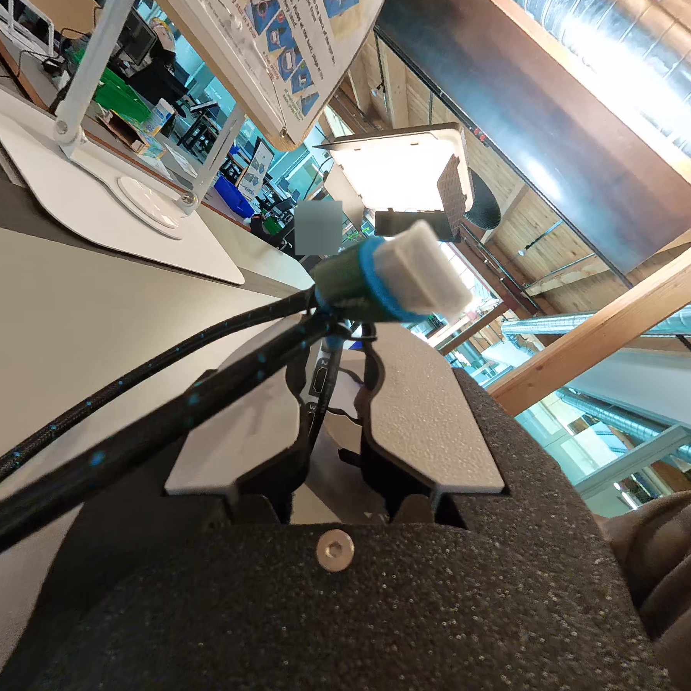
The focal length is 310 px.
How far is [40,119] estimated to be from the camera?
25.2 cm

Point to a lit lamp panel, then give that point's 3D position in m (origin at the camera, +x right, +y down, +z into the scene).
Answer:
[399,172], at (0.110, -0.355, 0.636)

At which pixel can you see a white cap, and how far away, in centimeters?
[391,284], 6.8 centimeters

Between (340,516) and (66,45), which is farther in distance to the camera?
(66,45)

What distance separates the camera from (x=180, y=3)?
0.711 ft

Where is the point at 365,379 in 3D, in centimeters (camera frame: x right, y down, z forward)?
(0.7, 1.2, 11.0)

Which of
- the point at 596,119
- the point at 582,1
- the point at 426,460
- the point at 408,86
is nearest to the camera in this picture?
the point at 426,460

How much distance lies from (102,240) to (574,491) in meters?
0.288

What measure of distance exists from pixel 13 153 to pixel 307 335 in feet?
0.912

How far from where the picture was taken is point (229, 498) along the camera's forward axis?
6.2 cm

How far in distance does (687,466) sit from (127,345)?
17.166 ft

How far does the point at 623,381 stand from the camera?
3.654 metres

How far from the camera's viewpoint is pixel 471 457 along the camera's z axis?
0.070 m

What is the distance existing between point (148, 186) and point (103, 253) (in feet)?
0.584

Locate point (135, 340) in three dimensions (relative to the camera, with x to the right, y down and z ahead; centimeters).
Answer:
(-13.0, -0.3, 18.8)

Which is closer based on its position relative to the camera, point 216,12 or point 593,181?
point 216,12

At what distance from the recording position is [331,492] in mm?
259

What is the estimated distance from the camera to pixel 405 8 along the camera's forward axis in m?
2.133

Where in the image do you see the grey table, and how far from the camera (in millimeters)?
[66,308], 162 millimeters

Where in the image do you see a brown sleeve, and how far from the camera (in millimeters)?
(657, 550), 316 millimeters

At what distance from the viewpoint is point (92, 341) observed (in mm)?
163
